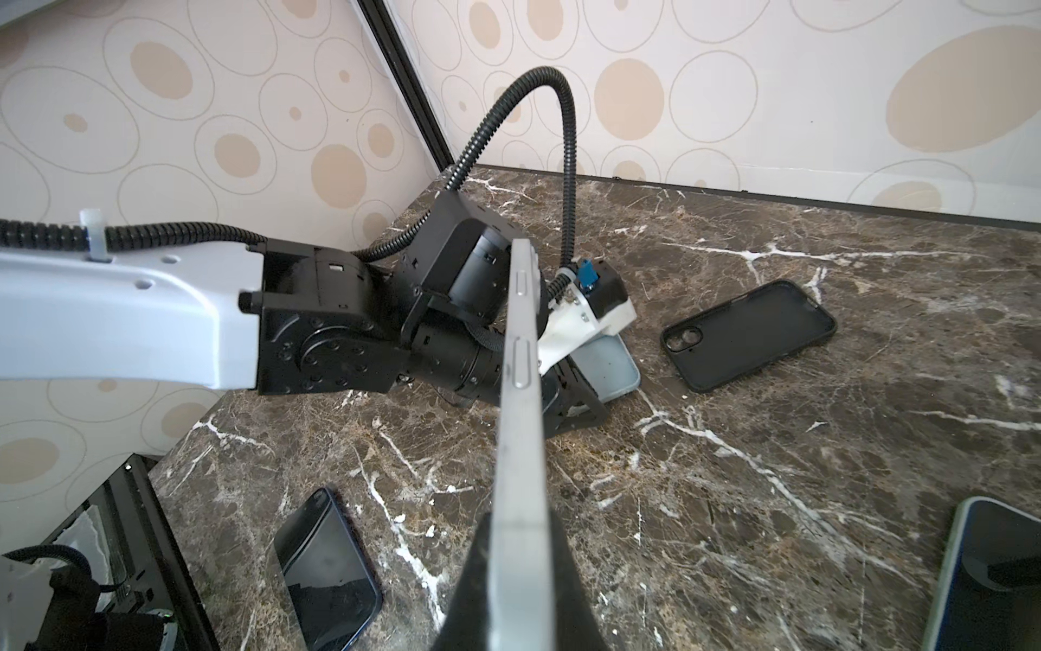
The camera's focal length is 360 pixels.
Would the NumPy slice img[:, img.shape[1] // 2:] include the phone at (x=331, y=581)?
no
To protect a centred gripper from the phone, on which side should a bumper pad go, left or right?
left
